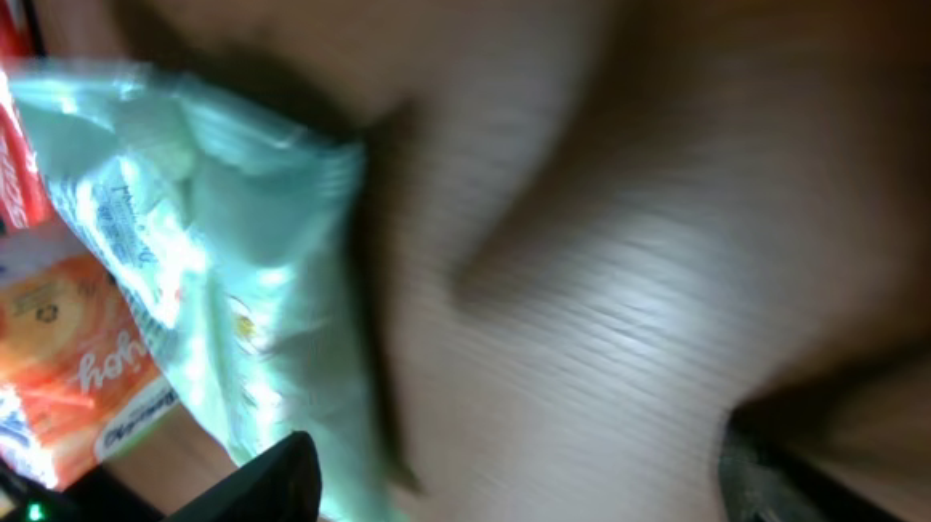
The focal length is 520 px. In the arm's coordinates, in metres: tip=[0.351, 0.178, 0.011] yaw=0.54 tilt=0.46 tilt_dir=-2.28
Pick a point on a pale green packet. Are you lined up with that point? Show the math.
Pale green packet: at (201, 189)
Going straight down, the gripper lands at: (550, 395)
Offset right in the picture ≈ -0.062 m
Offset up in the picture ≈ 0.044 m
Picture right, in the arm's axes = (cos(yaw), sin(yaw)) = (cos(0.54), sin(0.54)) = (0.858, 0.514)
Picture up, in the arm's axes = (-sin(yaw), cos(yaw)) = (-0.514, 0.858)
Move = offset right · picture right + offset up · picture up = -0.062 · (0.858, 0.514) + 0.044 · (-0.514, 0.858) = (-0.076, 0.006) m
Target = tip + move = (0.351, 0.178) + (-0.076, 0.006) = (0.275, 0.184) m
Length of the move = √((-0.076)² + 0.006²) = 0.076 m
Lined up (within 0.02 m)? 0.076 ≥ 0.02, so no
